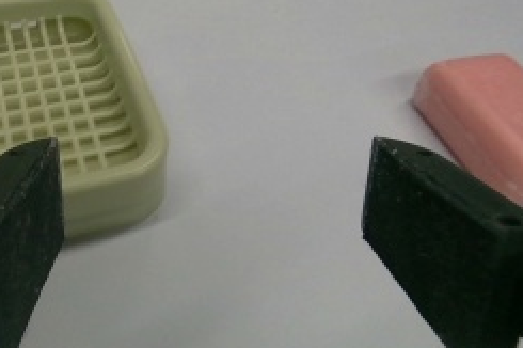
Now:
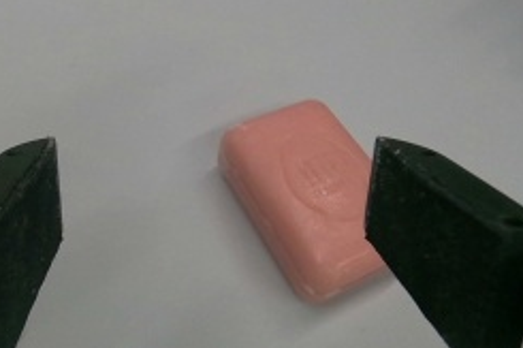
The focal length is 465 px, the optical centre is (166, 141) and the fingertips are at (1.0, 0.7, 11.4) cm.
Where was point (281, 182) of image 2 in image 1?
[486, 105]
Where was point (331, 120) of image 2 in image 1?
[520, 70]
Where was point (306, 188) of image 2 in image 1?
[508, 112]
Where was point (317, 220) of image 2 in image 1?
[521, 134]
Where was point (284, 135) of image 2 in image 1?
[482, 74]
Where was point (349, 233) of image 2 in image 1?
out of view
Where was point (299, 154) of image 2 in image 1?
[497, 90]
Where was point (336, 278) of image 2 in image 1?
out of view
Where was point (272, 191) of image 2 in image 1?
[478, 110]
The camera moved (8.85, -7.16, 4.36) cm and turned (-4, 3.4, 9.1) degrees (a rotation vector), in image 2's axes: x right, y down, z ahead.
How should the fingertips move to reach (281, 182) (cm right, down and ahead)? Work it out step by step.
Match in image 1: (486, 105)
Lens distortion: small
With the camera's turn undone = (486, 105) rotated by (4, -3.4, -9.1) degrees = (438, 27)
Parallax in x = 438 - 281 = 157 px
Pixels from centre = 438 - 166 = 272 px
Depth = (focal length · move right - pixels from centre · move ahead) / parallax = (465 · 8.85 - 272 · 4.36) / 157 = (4115.25 - 1185.92) / 157 = 2929.33 / 157 = 18.7 cm
Right of the camera = (x - centre x) · depth / focal length = (281 - 166) · 18.7 / 465 = 4.6 cm
Down from the camera = (y - centre y) · depth / focal length = (182 - 141) · 18.7 / 465 = 1.6 cm
From the fingertips = (right, down, depth) - fingertips = (4.6, 1.6, 18.7) - (1.0, 0.7, 11.4) = (3.6, 0.9, 7.3) cm
Between the fingers? no
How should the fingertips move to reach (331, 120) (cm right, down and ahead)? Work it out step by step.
Match in image 1: (520, 70)
Lens distortion: small
With the camera's turn undone = (520, 70) rotated by (4, -3.4, -9.1) degrees = (466, -12)
Parallax in x = 466 - 331 = 135 px
Pixels from centre = 466 - 166 = 300 px
Depth = (focal length · move right - pixels from centre · move ahead) / parallax = (465 · 8.85 - 300 · 4.36) / 135 = (4115.25 - 1308) / 135 = 2807.25 / 135 = 20.8 cm
Right of the camera = (x - centre x) · depth / focal length = (331 - 166) · 20.8 / 465 = 7.4 cm
Down from the camera = (y - centre y) · depth / focal length = (120 - 141) · 20.8 / 465 = -0.9 cm
From the fingertips = (right, down, depth) - fingertips = (7.4, -0.9, 20.8) - (1.0, 0.7, 11.4) = (6.4, -1.6, 9.4) cm
Between the fingers? no
